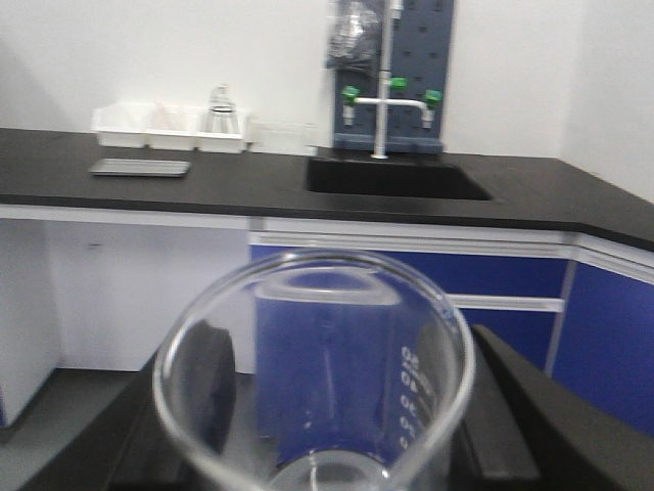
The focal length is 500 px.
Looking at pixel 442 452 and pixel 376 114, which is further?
pixel 376 114

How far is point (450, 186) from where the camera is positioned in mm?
1614

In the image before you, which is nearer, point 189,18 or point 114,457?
point 114,457

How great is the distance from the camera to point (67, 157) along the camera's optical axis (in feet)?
4.823

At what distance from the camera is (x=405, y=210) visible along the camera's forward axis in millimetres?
1191

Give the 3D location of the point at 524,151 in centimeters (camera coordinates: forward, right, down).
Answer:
(188.4, 73.8, -28.1)

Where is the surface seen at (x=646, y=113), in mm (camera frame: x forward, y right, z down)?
(1389, 875, -313)

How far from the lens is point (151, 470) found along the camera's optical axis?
73 millimetres

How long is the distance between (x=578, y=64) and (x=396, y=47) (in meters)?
0.631

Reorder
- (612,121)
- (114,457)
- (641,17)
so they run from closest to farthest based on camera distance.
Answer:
(114,457)
(641,17)
(612,121)

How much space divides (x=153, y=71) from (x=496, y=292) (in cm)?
133.2

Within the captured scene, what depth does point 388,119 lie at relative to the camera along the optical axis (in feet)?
5.837

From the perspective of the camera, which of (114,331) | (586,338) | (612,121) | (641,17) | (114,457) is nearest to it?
(114,457)

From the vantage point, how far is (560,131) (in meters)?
1.858

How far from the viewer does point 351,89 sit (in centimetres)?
147.4

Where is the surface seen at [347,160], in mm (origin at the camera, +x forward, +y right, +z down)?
(1664, 72, -223)

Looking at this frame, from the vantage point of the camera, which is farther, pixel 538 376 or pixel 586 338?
pixel 586 338

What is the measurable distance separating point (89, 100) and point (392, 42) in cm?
107.6

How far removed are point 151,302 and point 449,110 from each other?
4.005 feet

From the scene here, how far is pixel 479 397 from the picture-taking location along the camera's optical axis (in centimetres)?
9.0

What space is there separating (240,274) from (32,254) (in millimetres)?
1599

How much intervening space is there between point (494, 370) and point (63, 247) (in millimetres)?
1692

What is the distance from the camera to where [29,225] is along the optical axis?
146.0 centimetres
